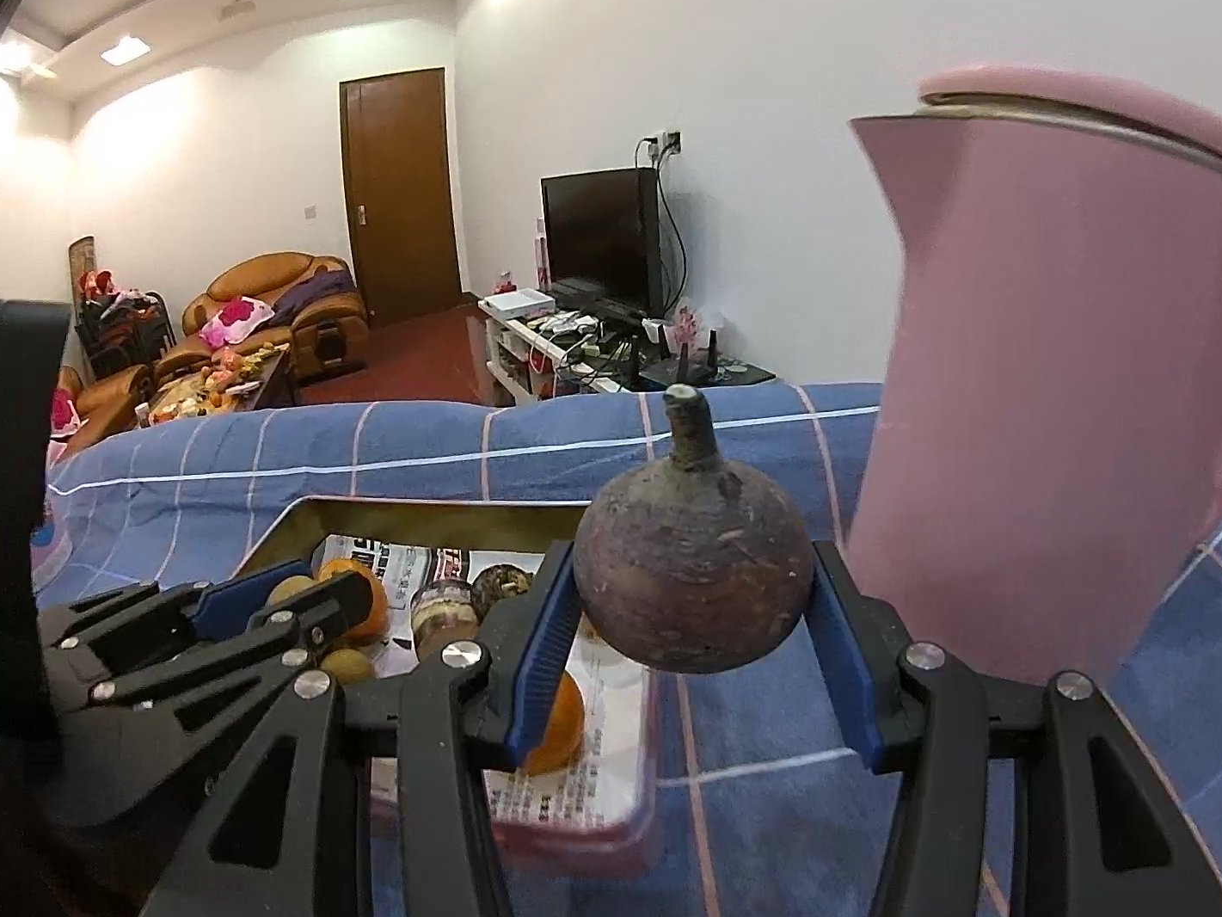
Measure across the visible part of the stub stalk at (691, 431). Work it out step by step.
Actual size ≈ 1.6 cm
Edge pixels: (683, 384), (698, 469)
Size in pixels = √((698 − 683)² + (469 − 384)²) = 86 px
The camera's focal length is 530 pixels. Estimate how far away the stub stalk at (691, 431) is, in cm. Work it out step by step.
Depth = focal length × actual size ÷ size in pixels = 530 × 1.6 ÷ 86 = 9.9 cm
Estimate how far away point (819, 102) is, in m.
1.018
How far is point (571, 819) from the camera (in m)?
0.137
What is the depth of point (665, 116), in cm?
147.3
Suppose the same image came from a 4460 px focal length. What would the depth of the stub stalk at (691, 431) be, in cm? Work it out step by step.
Depth = focal length × actual size ÷ size in pixels = 4460 × 1.6 ÷ 86 = 83.0 cm
